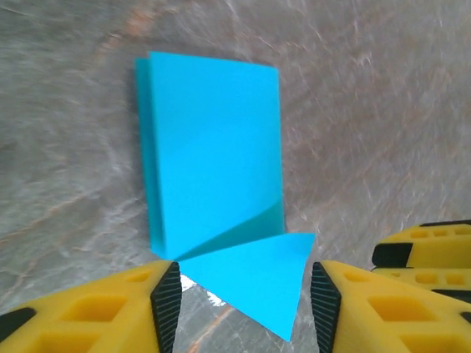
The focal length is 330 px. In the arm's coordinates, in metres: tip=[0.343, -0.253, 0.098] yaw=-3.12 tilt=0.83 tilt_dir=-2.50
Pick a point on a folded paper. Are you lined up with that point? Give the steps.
Folded paper: at (213, 161)
Spot straight below the gripper: (128, 225)
Offset right in the picture ~ 0.043 m
Offset up in the picture ~ 0.030 m
Picture right, in the arm's axes = (cos(yaw), sin(yaw)) = (cos(-3.12), sin(-3.12)) = (-1.000, -0.022)
Picture up, in the arm's axes = (-sin(yaw), cos(yaw)) = (0.022, -1.000)
Move = offset right * picture right + offset up * picture up = 0.043 * (-1.000, -0.022) + 0.030 * (0.022, -1.000) = (-0.042, -0.031) m
Target = tip + move = (0.343, -0.253) + (-0.042, -0.031) = (0.301, -0.284) m
Length of the move = sqrt((-0.042)**2 + (-0.031)**2) = 0.052 m
Lined up (within 0.02 m)? 0.052 >= 0.02, so no
